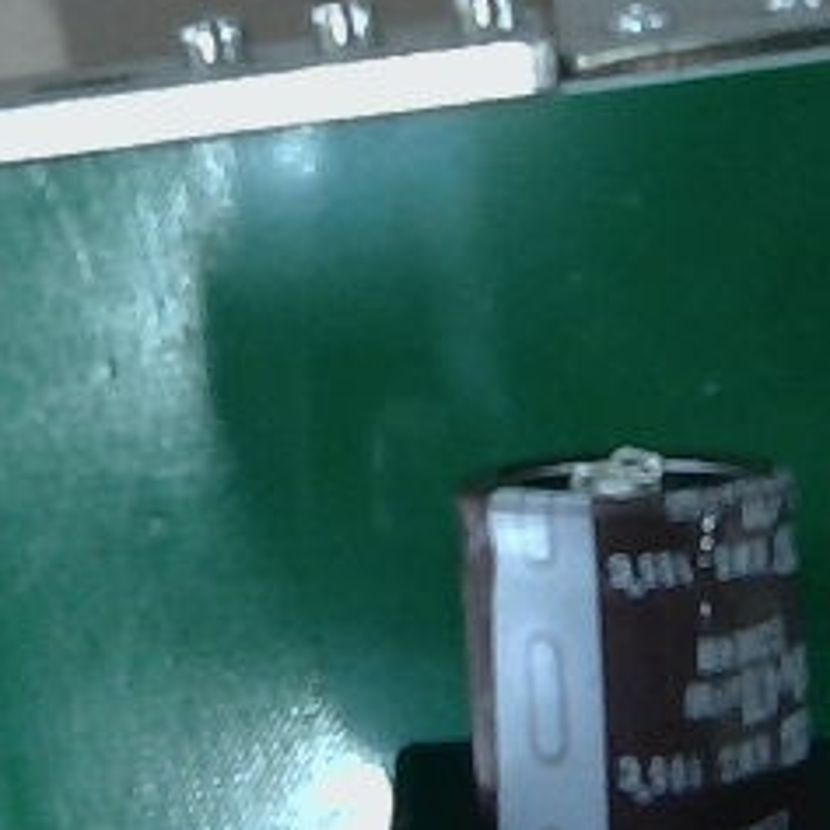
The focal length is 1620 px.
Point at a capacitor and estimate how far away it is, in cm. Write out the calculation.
Position in the image: (632, 579)
Edges: (479, 784), (808, 765)
Size in pixels = √((808 − 479)² + (784 − 765)²) = 330 px
Actual size ≈ 2.8 cm
Depth = focal length × actual size / size in pixels = 1620 × 2.8 / 330 = 13.7 cm
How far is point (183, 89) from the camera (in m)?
0.160
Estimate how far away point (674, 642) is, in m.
0.131
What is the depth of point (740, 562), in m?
0.133
